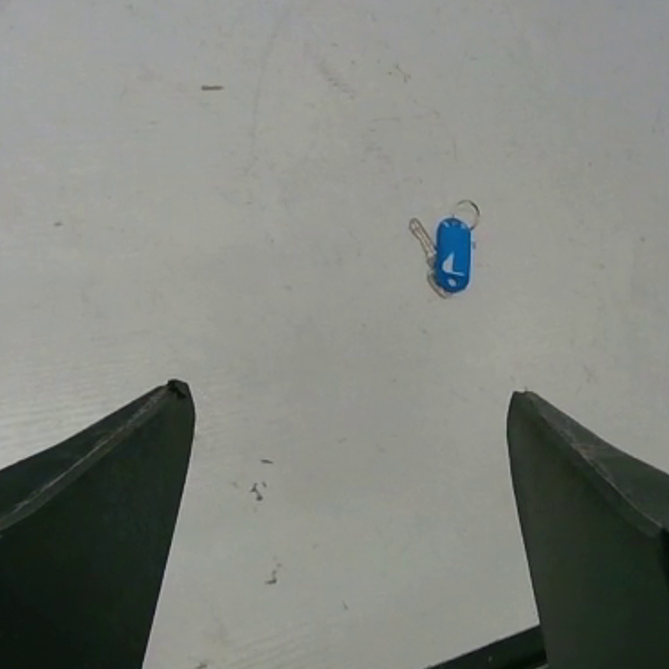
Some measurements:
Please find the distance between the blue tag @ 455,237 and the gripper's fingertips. 30.1 cm
